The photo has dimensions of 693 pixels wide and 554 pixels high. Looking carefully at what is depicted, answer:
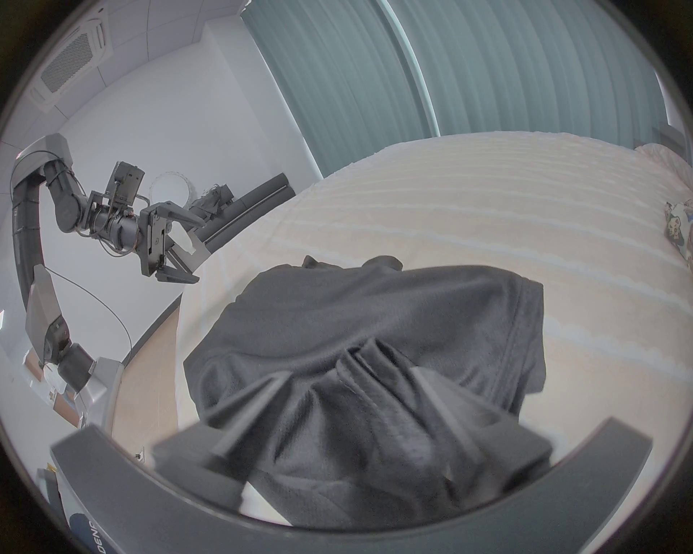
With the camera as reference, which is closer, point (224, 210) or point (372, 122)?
point (372, 122)

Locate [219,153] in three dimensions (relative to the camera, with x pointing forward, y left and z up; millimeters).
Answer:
(1567, 1386, 1362)

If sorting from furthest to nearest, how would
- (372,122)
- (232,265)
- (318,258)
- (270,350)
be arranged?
(372,122) → (232,265) → (318,258) → (270,350)

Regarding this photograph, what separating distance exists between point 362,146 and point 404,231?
180.8 centimetres

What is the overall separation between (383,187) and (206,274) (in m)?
0.560

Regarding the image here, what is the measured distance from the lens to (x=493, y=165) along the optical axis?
310 mm

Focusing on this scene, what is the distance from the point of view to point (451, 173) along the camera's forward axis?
0.350 metres

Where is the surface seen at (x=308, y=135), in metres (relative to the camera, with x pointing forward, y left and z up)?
(1.843, 0.434, 1.661)

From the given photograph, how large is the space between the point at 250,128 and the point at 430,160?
2.176 m

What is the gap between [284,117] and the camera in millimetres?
1696

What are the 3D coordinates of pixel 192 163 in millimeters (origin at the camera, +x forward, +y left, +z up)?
(1456, 1655, 1231)

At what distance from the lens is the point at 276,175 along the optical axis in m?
1.963

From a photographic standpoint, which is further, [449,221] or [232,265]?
[232,265]

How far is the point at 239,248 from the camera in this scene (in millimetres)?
523

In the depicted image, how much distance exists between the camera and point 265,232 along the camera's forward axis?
524mm

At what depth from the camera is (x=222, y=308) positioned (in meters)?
0.291

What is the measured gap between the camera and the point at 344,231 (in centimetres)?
31.7

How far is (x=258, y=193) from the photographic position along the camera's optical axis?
183.3 cm

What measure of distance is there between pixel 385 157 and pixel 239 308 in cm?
90.6

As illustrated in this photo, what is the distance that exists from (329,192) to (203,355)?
58.2 centimetres

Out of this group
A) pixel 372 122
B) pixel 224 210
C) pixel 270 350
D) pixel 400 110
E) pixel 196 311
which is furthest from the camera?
pixel 224 210

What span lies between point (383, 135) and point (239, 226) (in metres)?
1.652

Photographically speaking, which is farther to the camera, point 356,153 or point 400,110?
point 356,153
